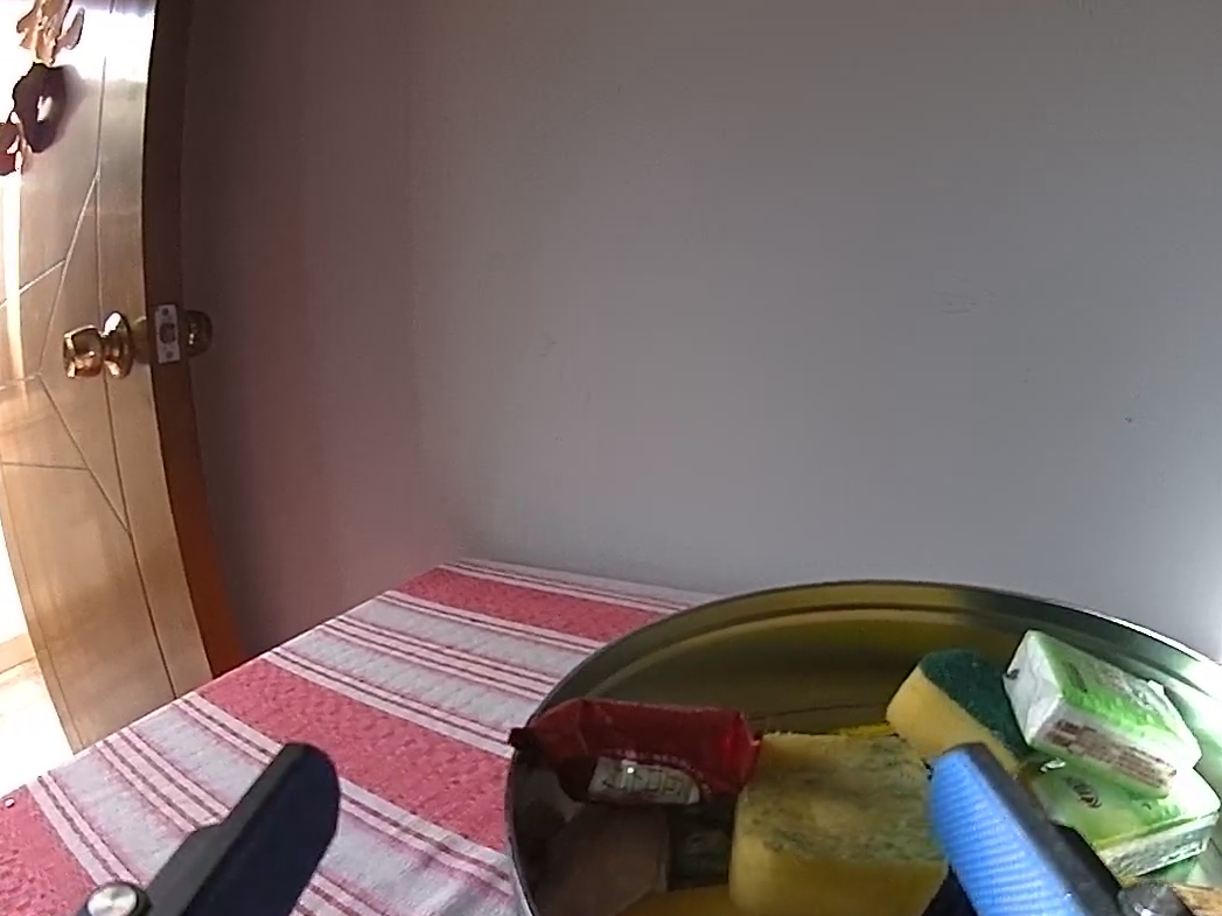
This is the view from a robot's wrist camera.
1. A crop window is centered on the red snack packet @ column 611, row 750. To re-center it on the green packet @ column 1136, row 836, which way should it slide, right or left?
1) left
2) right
2
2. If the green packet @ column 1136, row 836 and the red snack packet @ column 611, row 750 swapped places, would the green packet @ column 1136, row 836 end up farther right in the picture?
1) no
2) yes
1
